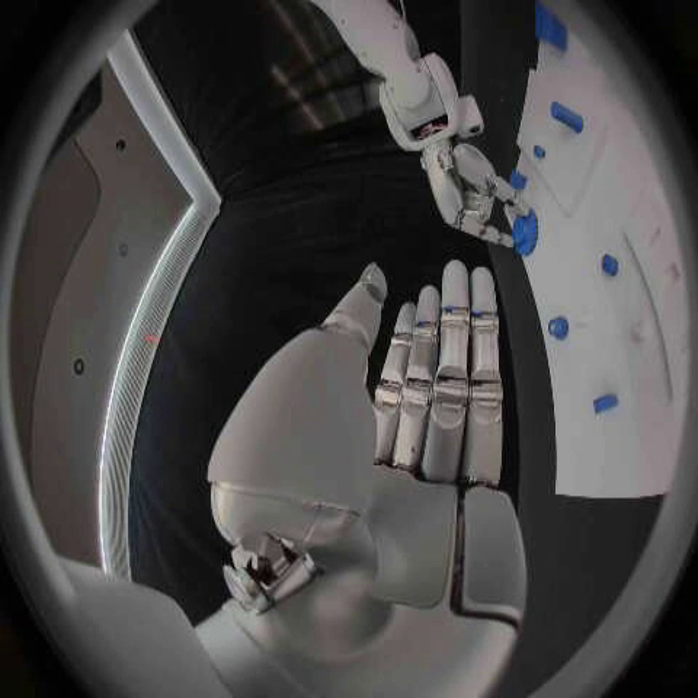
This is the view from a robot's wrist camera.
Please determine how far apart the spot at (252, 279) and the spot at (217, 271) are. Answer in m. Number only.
0.314

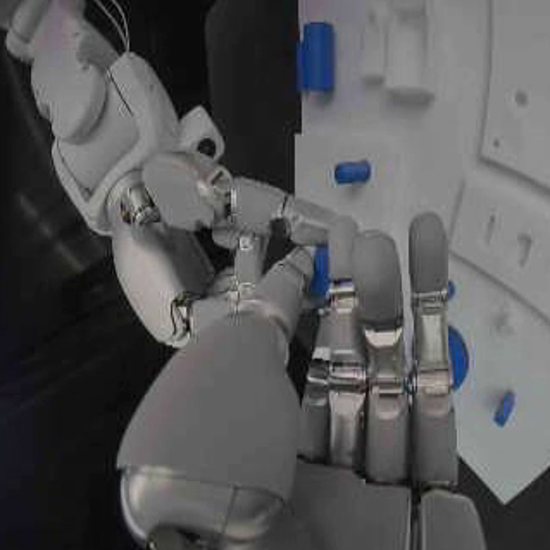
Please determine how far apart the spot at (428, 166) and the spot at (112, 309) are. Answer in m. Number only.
1.473

